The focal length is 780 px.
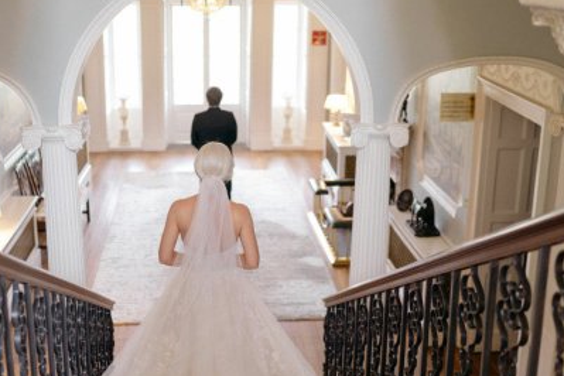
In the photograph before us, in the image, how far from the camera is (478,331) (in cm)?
262

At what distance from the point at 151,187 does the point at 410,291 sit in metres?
10.9

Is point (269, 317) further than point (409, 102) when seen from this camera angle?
No

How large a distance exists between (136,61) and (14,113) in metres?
6.41

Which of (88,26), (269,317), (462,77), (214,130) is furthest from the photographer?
(214,130)

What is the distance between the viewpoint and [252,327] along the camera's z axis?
5133 millimetres

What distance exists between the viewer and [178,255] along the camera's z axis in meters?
5.74

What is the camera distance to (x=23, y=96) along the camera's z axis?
21.1 feet

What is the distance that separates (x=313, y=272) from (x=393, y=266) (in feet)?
3.44

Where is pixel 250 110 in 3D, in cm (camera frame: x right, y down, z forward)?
(-66, -164, 1666)

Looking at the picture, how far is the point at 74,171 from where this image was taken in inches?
267

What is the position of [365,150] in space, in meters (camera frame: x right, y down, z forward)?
(0.72, -0.33, 6.86)

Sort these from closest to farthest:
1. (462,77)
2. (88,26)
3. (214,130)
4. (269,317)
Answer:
(269,317) < (88,26) < (462,77) < (214,130)

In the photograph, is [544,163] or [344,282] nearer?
[544,163]

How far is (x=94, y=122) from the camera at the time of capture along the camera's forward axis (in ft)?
53.1

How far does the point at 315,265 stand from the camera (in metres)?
10.5

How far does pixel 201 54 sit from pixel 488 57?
1117 cm

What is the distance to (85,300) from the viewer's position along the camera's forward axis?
468 centimetres

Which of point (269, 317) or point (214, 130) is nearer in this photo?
point (269, 317)

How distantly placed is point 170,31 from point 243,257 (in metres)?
11.7

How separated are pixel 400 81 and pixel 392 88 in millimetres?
91

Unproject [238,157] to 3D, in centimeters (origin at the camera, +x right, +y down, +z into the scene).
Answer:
(-92, -63, 1634)

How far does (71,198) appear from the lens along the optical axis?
678 centimetres
